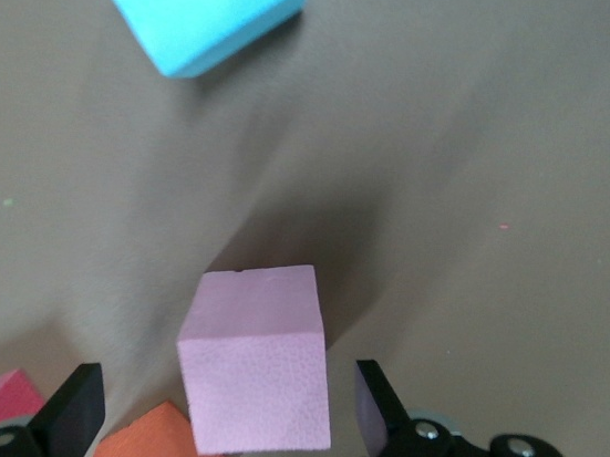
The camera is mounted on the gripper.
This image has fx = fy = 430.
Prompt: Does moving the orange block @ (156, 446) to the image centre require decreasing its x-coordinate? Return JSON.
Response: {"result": "no"}

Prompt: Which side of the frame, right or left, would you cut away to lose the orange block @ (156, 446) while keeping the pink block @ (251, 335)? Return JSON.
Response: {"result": "left"}

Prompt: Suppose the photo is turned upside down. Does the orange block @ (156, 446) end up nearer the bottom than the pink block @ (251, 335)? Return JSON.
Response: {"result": "no"}

